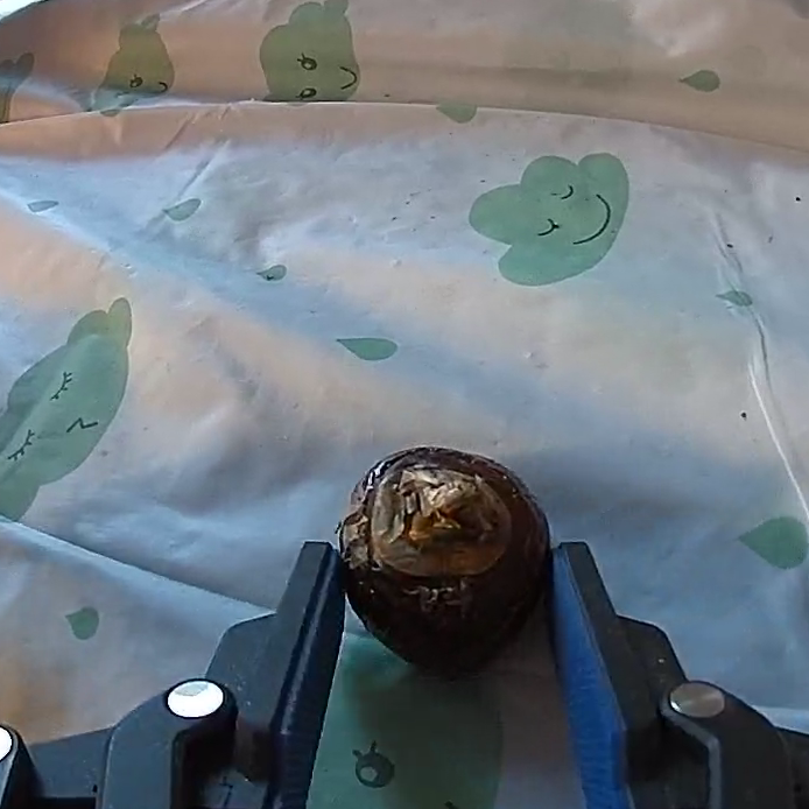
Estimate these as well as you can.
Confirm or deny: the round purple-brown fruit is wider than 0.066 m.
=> No
